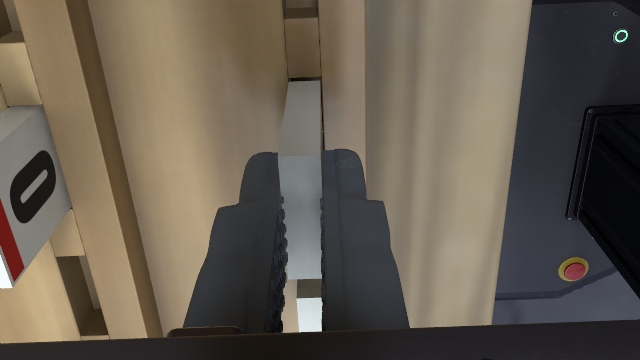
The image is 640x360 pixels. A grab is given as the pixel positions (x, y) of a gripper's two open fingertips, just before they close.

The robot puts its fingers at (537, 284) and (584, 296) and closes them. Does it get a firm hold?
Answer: No

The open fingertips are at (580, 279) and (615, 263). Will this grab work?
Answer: No

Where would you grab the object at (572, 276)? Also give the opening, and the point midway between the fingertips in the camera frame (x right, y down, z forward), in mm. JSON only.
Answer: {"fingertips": [[556, 278], [590, 261]], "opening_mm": 58, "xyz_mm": [404, 143, 918]}

